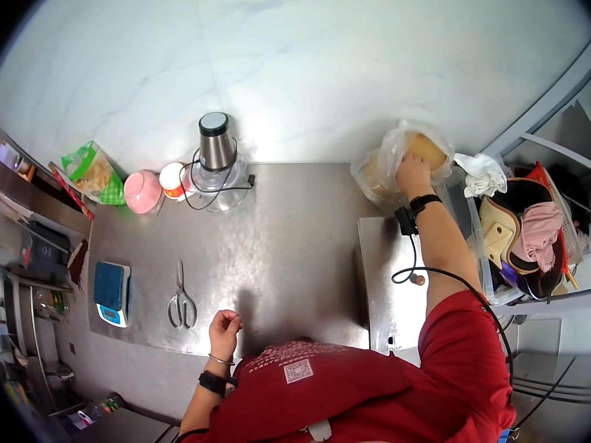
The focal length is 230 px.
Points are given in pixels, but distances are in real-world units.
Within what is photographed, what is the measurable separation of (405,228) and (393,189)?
5.07 inches

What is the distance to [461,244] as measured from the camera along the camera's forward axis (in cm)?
29.2

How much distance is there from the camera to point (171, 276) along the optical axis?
0.601m

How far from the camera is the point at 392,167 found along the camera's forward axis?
0.504 meters

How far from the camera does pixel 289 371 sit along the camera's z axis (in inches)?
10.11

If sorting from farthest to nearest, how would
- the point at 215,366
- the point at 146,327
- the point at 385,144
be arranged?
1. the point at 146,327
2. the point at 385,144
3. the point at 215,366

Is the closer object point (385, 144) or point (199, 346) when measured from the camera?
point (385, 144)

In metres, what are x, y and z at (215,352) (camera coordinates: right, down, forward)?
(-0.169, 0.267, 0.391)

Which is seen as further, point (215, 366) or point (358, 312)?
point (358, 312)

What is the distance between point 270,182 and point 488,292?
2.257ft

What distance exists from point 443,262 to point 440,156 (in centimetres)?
32.0

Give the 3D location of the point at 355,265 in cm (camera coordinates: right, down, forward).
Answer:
(17.5, 13.1, 64.6)

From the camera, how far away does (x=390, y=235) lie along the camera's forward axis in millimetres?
559

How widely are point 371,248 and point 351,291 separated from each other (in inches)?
7.48

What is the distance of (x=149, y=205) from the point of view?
25.98 inches

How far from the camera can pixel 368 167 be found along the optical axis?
0.594m

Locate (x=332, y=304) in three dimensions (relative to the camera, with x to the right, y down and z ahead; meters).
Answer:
(0.104, 0.238, 0.615)

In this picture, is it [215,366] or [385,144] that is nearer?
[215,366]

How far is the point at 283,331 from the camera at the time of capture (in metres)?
0.589

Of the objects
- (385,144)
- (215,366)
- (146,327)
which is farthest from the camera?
(146,327)

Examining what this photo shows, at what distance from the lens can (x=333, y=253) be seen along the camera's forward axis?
648 millimetres

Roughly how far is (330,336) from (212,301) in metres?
0.347

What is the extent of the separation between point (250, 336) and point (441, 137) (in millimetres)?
743
